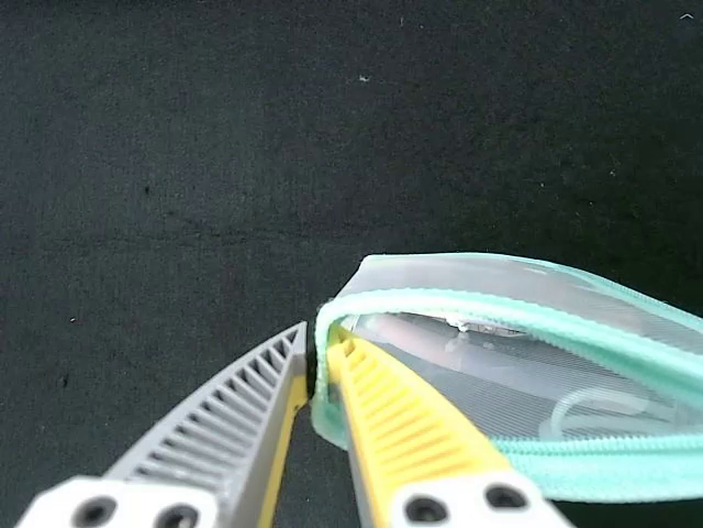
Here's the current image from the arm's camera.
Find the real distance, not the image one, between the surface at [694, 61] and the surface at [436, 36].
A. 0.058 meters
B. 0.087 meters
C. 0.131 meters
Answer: C
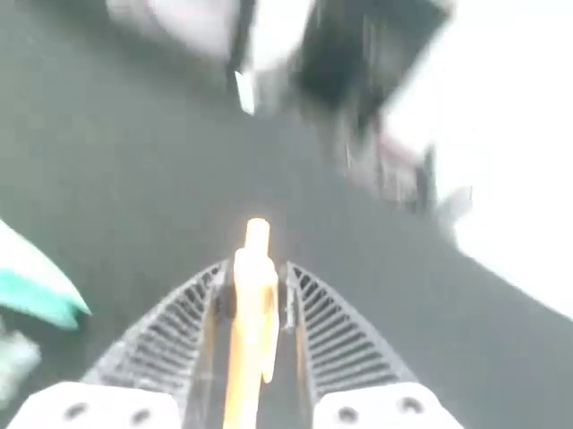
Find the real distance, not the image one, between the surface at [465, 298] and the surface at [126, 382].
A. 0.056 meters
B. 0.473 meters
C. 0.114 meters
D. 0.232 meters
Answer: B
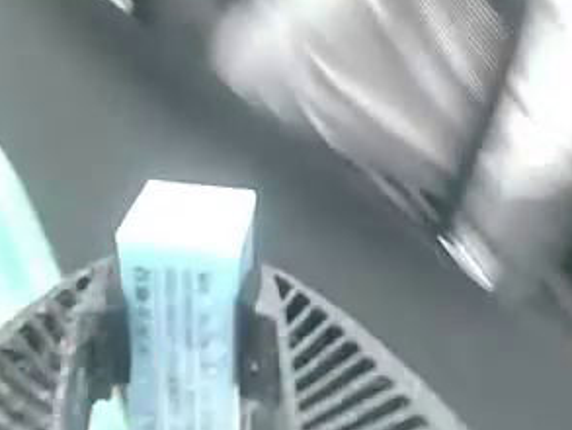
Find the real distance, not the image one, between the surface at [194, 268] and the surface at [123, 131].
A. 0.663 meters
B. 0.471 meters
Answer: B
